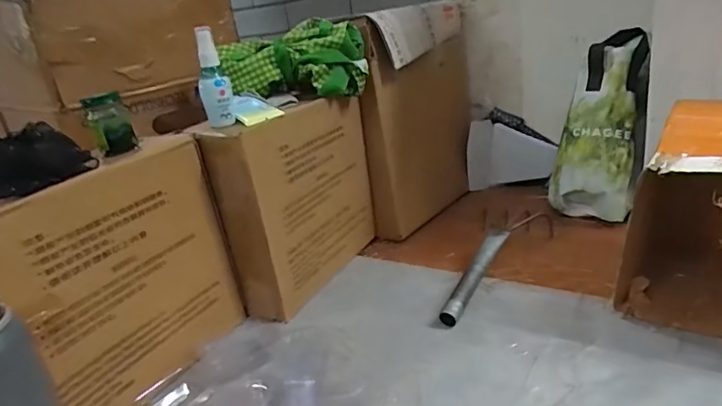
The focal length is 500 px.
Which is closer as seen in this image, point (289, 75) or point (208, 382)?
point (208, 382)

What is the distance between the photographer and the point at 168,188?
1.971ft

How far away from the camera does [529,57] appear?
1.005m

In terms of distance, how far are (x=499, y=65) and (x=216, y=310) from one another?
2.441 ft

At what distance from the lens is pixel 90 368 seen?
53.1 centimetres

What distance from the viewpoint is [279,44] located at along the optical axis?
0.749m

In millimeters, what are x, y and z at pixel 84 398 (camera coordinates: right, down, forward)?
(-289, 205, 529)

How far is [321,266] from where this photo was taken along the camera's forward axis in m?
0.767

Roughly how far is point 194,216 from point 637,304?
0.560 meters

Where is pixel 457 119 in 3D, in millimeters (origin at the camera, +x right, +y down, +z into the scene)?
(201, -174, 1048)

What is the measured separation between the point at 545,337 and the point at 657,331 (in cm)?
12.4

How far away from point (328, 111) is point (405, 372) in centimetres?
39.6

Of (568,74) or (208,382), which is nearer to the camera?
(208,382)

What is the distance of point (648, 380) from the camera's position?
505 mm

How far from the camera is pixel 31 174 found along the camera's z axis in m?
0.518

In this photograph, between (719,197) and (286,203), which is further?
(286,203)

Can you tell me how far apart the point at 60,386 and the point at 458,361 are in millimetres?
415

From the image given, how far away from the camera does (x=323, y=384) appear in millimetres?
541

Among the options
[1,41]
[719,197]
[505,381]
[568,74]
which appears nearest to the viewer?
[719,197]

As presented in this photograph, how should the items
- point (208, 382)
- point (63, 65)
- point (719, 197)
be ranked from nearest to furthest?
point (719, 197), point (208, 382), point (63, 65)

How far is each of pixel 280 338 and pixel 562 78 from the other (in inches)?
29.17

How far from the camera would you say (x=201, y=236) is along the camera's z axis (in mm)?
651

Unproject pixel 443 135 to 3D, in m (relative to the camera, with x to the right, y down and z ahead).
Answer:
(0.165, -0.134, 1.003)
